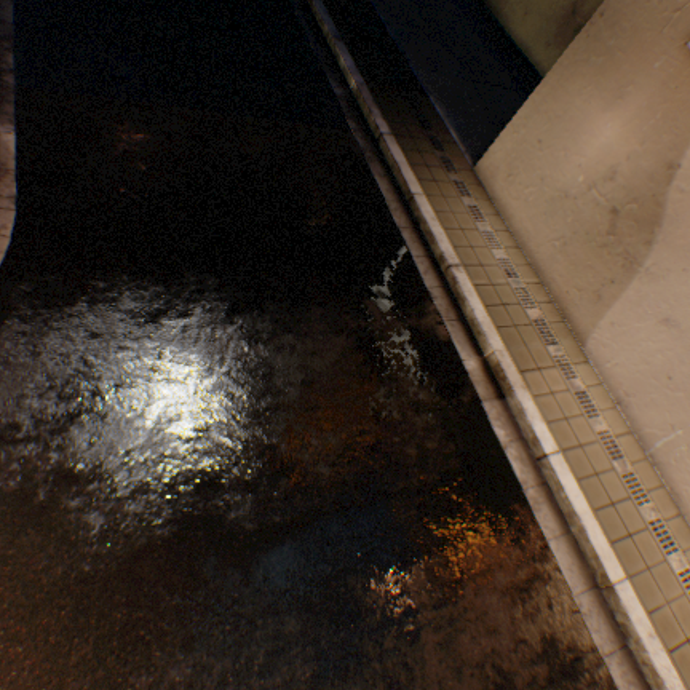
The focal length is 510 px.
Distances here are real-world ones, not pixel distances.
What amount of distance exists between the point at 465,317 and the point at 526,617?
3.51 m

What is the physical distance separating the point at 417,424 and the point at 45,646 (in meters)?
3.85

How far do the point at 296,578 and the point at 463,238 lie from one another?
529 centimetres

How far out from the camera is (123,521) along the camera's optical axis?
416 cm

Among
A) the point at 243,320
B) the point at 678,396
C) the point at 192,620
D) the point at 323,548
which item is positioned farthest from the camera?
the point at 678,396

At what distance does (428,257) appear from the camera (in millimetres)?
7430

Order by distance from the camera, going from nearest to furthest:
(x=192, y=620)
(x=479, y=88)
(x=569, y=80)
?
(x=192, y=620), (x=569, y=80), (x=479, y=88)

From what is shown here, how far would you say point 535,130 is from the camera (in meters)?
7.72

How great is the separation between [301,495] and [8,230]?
3.92 meters

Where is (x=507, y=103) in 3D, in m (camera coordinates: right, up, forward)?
(3.53, 5.32, 10.98)

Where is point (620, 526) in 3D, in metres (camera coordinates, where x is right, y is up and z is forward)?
(3.07, -2.00, 6.05)

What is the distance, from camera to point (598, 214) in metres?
7.04

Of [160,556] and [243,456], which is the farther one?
[243,456]

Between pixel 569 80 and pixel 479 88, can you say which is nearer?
pixel 569 80

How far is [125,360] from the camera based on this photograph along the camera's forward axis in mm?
4806

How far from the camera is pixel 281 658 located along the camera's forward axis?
4.18 m

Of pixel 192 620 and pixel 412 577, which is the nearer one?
pixel 192 620

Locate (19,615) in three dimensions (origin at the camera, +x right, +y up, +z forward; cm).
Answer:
(-227, -187, 361)

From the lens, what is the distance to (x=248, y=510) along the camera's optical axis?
4.62 m

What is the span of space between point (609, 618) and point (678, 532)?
155 cm

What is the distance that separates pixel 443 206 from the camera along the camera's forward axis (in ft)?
26.0

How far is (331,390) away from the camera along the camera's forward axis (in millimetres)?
5607

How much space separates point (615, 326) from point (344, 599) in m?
5.00
